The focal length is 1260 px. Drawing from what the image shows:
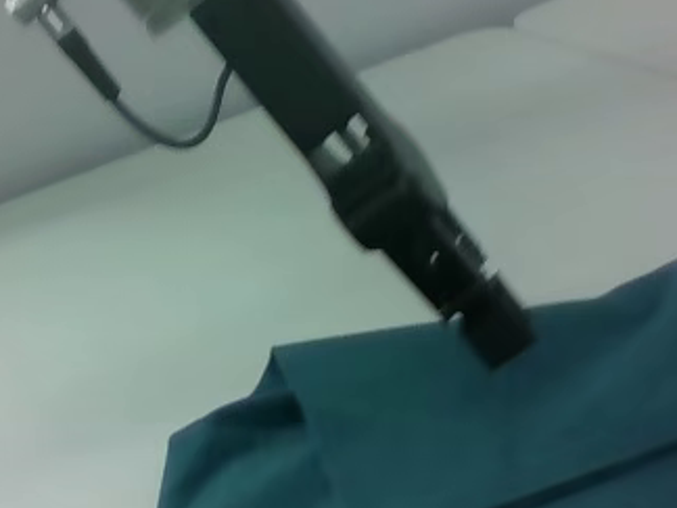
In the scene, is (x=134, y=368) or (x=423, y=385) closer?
(x=423, y=385)

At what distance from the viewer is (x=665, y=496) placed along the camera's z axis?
42.9 cm

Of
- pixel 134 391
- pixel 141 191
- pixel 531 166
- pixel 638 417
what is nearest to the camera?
pixel 638 417

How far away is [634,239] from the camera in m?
0.59

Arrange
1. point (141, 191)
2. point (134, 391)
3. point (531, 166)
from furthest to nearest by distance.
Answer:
point (141, 191), point (531, 166), point (134, 391)

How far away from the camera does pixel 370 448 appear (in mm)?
487

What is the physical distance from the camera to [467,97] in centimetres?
81.6

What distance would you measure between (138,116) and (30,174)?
0.284 ft

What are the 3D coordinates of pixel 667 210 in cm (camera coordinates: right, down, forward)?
(15.4, -2.1, 61.3)

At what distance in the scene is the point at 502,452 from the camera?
1.539 ft

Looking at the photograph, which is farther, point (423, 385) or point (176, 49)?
point (176, 49)

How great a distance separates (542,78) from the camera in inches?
31.89

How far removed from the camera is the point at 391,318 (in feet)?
1.91

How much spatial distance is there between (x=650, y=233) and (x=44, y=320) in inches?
12.19

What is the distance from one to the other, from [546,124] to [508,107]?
0.145 ft

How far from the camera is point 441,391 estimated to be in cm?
51.3

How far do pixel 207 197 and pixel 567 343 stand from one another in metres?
0.31

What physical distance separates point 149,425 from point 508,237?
20.2 centimetres

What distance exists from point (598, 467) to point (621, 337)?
0.08 metres

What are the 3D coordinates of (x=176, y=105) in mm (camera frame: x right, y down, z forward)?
(-115, -106, 892)

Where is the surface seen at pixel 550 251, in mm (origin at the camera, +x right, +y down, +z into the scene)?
(99, -1, 603)

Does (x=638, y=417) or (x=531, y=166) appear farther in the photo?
(x=531, y=166)

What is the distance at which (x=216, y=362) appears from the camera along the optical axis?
1.912 ft
